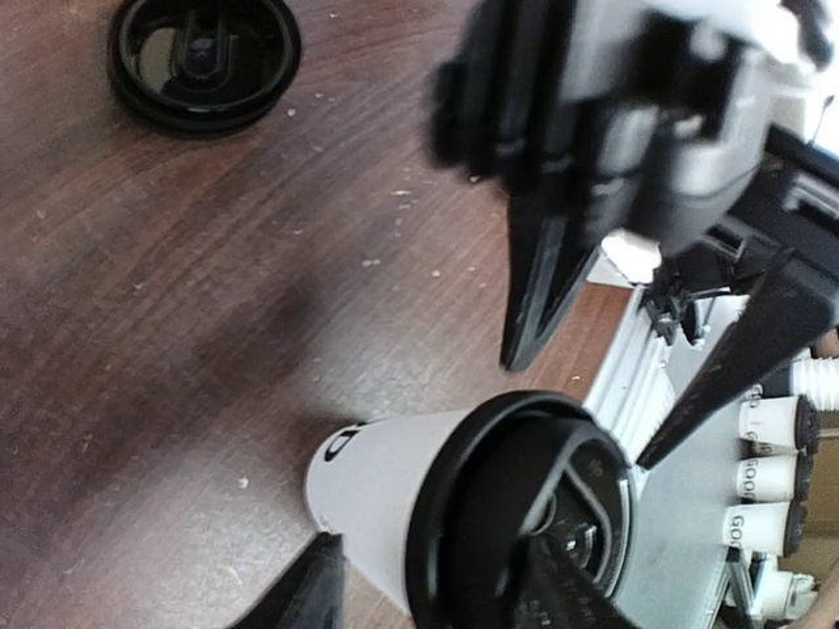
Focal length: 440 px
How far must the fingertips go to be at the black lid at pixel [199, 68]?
The fingertips are 21.0 centimeters from the black lid at pixel [199, 68].
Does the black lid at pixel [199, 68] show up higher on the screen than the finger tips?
Yes.
